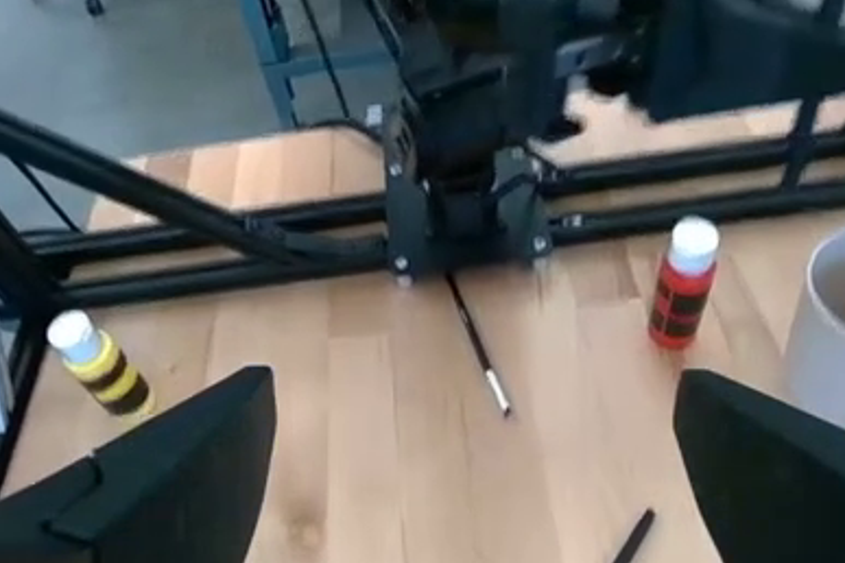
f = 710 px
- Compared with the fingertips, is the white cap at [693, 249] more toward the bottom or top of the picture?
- Top.
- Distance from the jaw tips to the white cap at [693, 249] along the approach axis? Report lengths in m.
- 0.310 m.
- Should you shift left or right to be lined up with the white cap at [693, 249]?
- Right.
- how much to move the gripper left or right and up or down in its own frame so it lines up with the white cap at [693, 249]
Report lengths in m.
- 0.156 m to the right, then 0.077 m down.
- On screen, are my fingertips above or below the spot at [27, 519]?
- Above.
